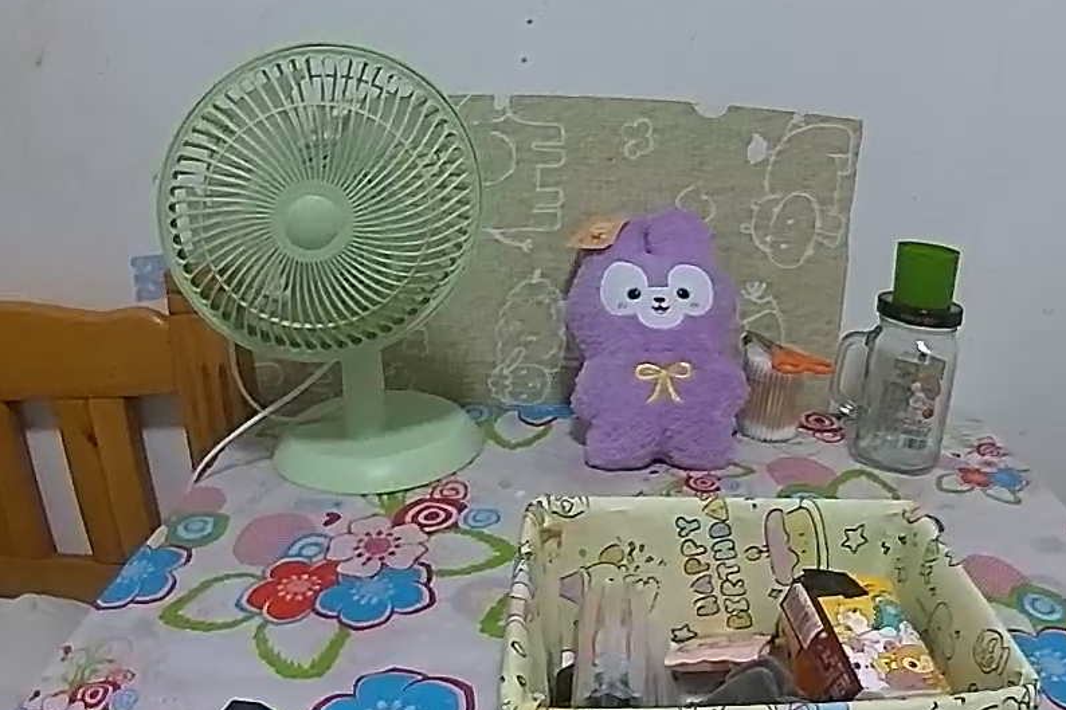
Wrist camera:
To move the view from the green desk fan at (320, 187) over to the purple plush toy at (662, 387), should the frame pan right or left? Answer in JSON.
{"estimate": "right"}
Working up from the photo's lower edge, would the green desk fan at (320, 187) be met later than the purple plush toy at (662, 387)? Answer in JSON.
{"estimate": "yes"}
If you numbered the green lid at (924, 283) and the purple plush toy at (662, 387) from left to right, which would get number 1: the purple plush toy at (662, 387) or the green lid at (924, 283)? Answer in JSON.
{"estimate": "the purple plush toy"}
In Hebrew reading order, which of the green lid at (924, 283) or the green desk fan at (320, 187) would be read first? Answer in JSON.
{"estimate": "the green lid"}
